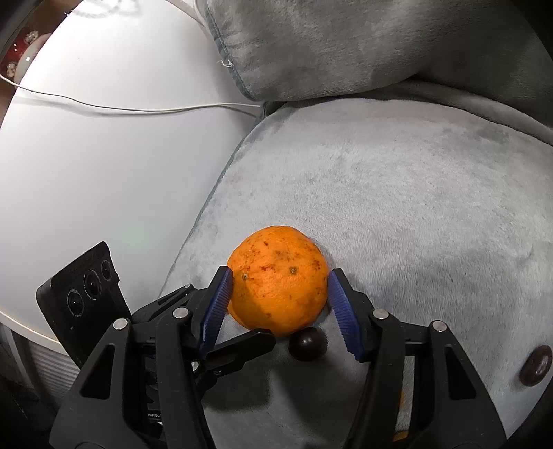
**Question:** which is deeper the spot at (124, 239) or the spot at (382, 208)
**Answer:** The spot at (124, 239) is more distant.

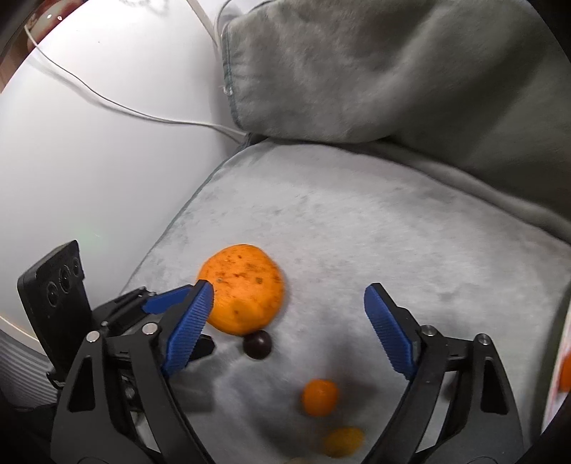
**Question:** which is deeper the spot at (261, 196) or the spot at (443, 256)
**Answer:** The spot at (261, 196) is more distant.

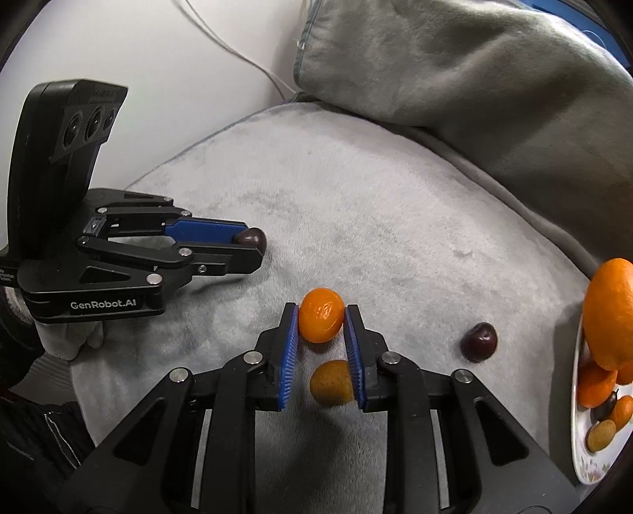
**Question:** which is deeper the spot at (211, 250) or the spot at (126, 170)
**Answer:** The spot at (126, 170) is more distant.

